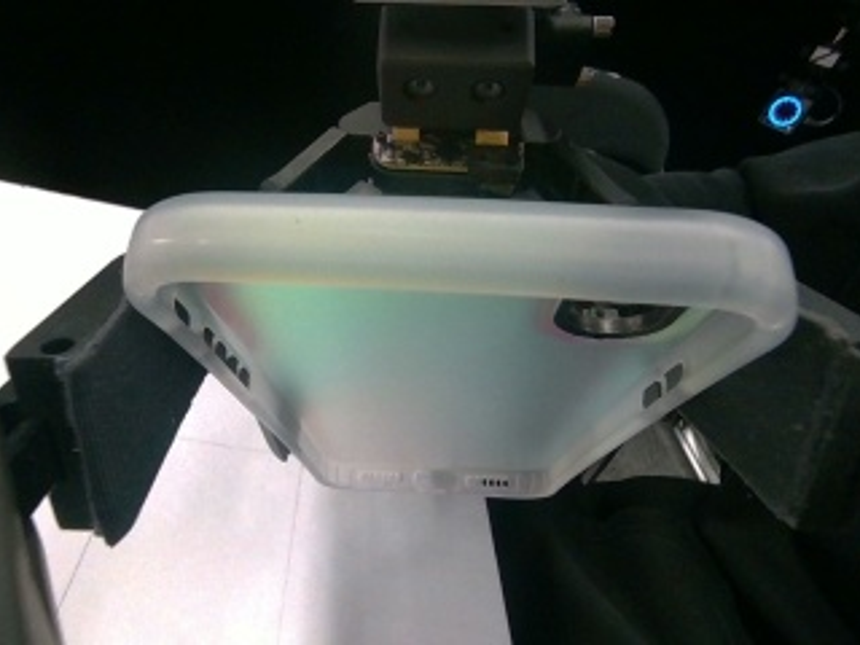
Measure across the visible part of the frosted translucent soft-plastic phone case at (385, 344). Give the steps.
Actual size ≈ 7.8 cm
Opposite edges: (176, 339), (762, 354)
Size in pixels = √((762 − 176)² + (354 − 339)²) = 586 px
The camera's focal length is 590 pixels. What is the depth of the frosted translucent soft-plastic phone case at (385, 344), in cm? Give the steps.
Depth = focal length × actual size / size in pixels = 590 × 7.8 / 586 = 7.9 cm
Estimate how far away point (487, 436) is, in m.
0.129
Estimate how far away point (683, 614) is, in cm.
31.8
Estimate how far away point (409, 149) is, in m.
0.188
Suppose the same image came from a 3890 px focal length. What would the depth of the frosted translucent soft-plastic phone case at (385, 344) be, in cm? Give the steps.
Depth = focal length × actual size / size in pixels = 3890 × 7.8 / 586 = 51.8 cm
